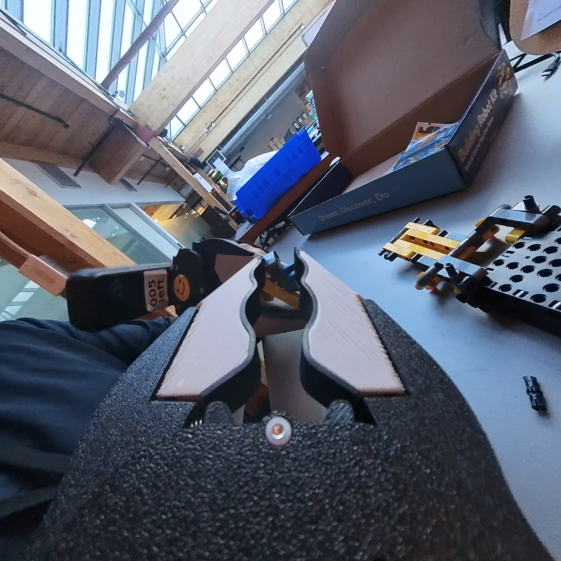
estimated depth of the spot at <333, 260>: 37.3 cm
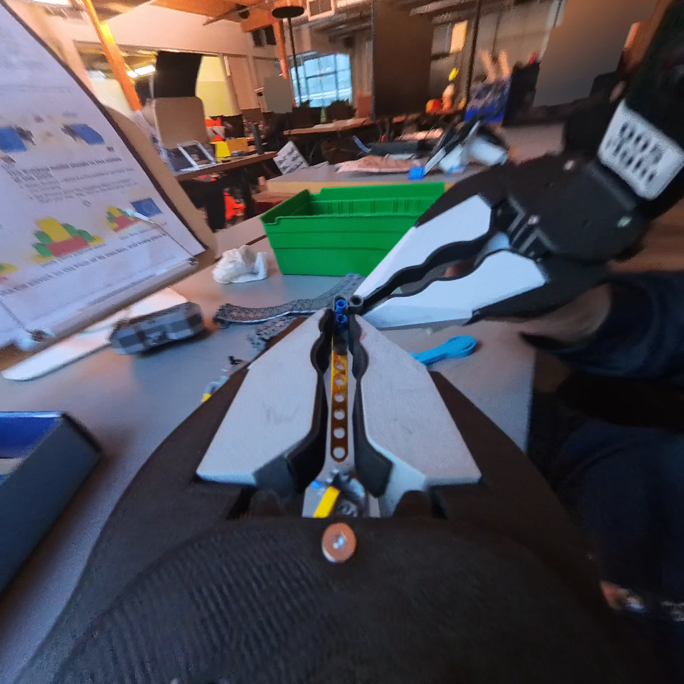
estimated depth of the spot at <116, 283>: 35.0 cm
